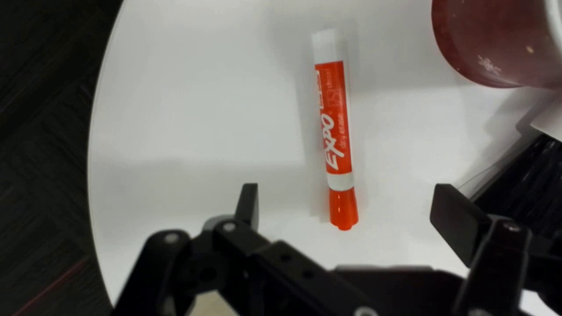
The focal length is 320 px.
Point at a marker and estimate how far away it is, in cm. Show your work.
Pixel: (335, 127)
Opposite edges: (326, 29), (344, 230)
Apparent size = √((344 − 326)² + (230 − 29)²) = 202 px
True size ≈ 12.6 cm
Depth = focal length × true size ÷ apparent size = 320 × 12.6 ÷ 202 = 20.0 cm
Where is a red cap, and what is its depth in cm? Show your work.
Pixel: (344, 208)
Opposite edges: (329, 210), (357, 209)
Apparent size = √((357 − 329)² + (210 − 209)²) = 28 px
True size ≈ 1.8 cm
Depth = focal length × true size ÷ apparent size = 320 × 1.8 ÷ 28 = 20.6 cm
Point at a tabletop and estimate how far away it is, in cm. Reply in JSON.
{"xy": [198, 109], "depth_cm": 19.9}
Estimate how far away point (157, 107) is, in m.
0.197
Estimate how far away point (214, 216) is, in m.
0.220
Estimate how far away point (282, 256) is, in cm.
9.2
